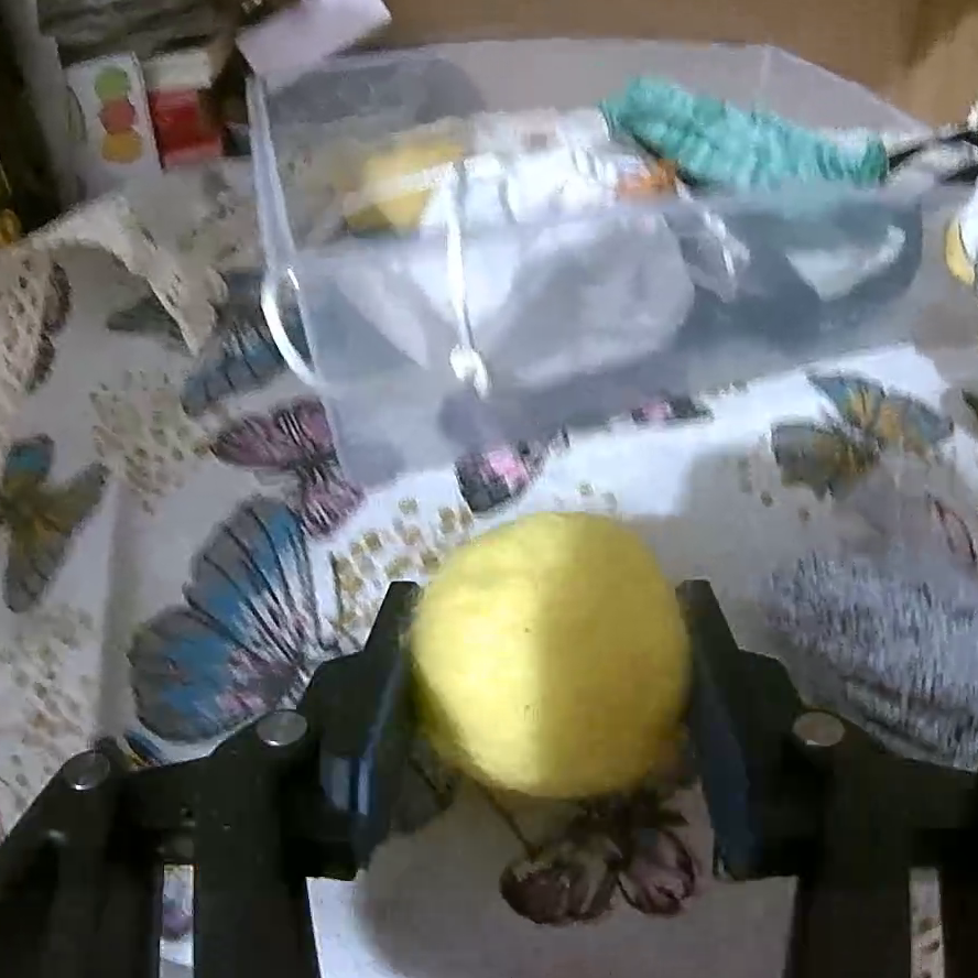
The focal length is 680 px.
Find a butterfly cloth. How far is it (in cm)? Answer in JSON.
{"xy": [175, 551], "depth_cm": 14.9}
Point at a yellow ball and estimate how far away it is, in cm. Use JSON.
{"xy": [549, 640], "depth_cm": 9.1}
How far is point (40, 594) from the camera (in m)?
0.133
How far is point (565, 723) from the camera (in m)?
0.087
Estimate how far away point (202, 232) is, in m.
0.220
